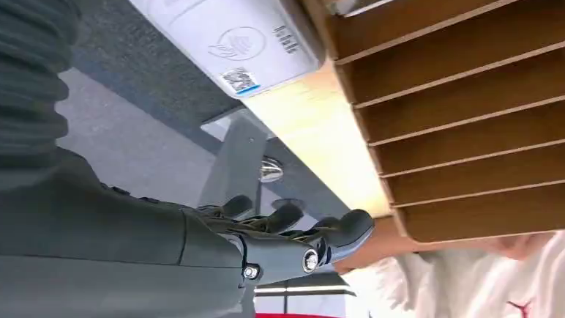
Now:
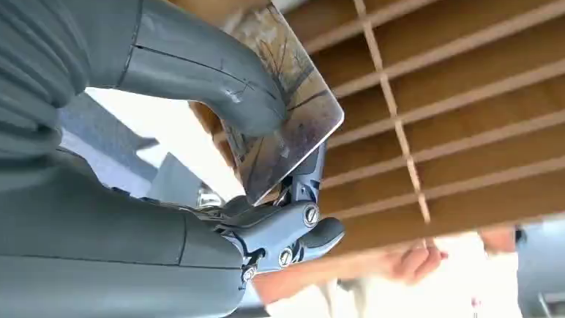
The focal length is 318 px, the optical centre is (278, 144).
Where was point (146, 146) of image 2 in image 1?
[210, 120]
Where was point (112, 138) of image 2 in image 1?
[178, 113]
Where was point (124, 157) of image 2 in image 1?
[190, 131]
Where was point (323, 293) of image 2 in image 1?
[401, 265]
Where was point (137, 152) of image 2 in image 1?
[202, 126]
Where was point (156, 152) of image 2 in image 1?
[219, 125]
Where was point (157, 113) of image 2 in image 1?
[254, 70]
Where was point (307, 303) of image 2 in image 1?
[386, 273]
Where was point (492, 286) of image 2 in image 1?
out of view
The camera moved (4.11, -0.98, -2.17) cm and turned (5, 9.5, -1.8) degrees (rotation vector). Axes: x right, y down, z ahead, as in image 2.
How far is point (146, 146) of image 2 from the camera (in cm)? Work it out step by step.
Match in image 1: (210, 120)
Lens distortion: small
Corrected for the turn = (210, 120) rotated by (-5, -9.5, 1.8) degrees = (153, 144)
Shift in x = 153 - 146 = 7 px, too small to triangulate
Estimated depth ≈ 149.5 cm
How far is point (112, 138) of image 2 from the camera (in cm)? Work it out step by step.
Match in image 1: (178, 113)
Lens distortion: small
Corrected for the turn = (178, 113) rotated by (-5, -9.5, 1.8) degrees = (118, 136)
Shift in x = 118 - 112 = 6 px, too small to triangulate
Estimated depth ≈ 144.1 cm
